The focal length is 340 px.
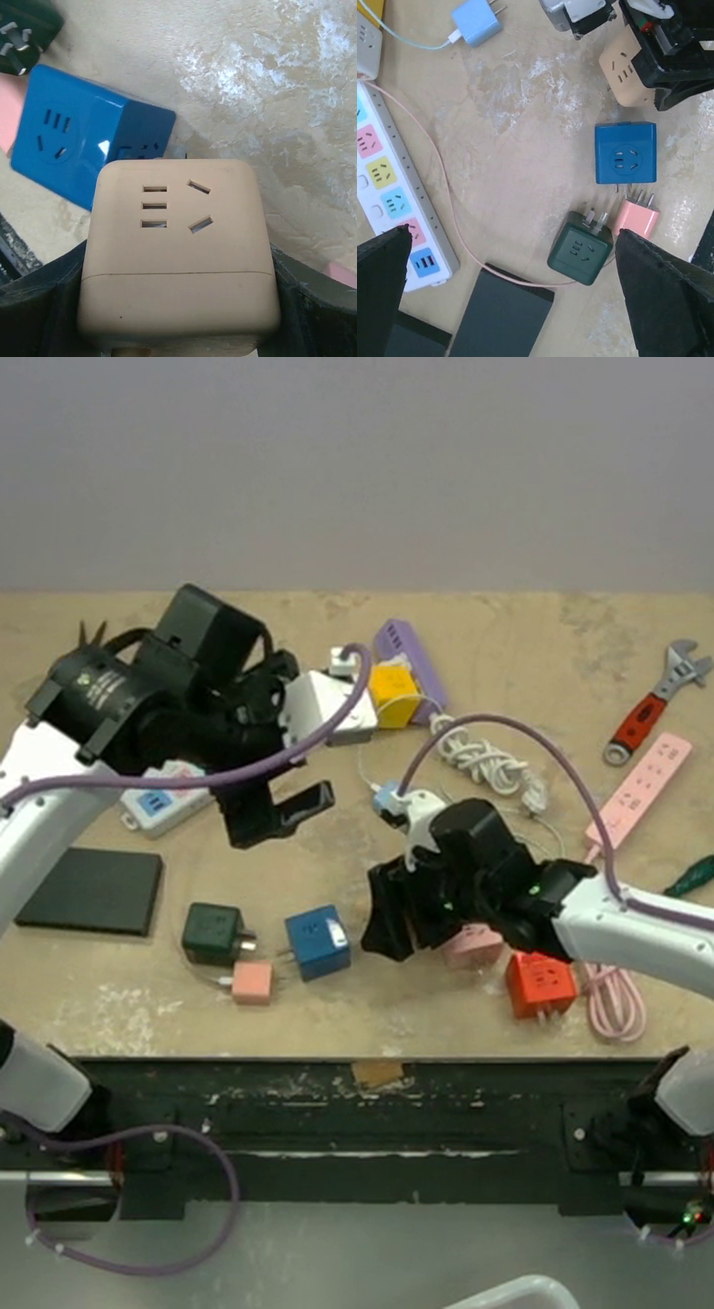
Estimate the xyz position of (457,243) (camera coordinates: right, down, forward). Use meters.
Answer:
(-0.105, 0.087, 0.448)

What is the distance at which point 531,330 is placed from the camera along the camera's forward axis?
16.77 inches

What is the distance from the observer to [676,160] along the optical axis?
38.2 centimetres

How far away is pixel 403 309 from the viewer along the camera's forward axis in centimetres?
48.3

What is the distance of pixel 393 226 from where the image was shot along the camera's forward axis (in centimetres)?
42.3

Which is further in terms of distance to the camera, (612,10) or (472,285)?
(472,285)

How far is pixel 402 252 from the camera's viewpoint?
134mm

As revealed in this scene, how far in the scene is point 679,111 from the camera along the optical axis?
0.371 meters

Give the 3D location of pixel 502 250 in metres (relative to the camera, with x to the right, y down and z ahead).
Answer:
(-0.044, 0.094, 0.439)

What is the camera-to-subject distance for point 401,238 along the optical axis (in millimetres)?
132

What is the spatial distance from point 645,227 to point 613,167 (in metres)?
0.087

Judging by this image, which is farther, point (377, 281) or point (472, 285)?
point (472, 285)

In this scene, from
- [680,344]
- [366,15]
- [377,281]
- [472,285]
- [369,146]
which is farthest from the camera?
[472,285]

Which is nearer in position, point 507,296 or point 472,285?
point 507,296

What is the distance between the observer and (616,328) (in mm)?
434

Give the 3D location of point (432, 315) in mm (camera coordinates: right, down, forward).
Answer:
(-147, 196, 476)

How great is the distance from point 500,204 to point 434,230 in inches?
3.54

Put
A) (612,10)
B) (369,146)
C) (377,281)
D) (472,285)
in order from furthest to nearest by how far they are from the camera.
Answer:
(472,285) > (369,146) > (612,10) > (377,281)

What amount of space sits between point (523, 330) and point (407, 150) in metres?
0.276

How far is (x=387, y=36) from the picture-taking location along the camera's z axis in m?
0.408

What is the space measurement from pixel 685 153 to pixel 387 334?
0.352 m

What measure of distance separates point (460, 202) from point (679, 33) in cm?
32.3

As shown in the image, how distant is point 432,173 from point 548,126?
0.536 ft
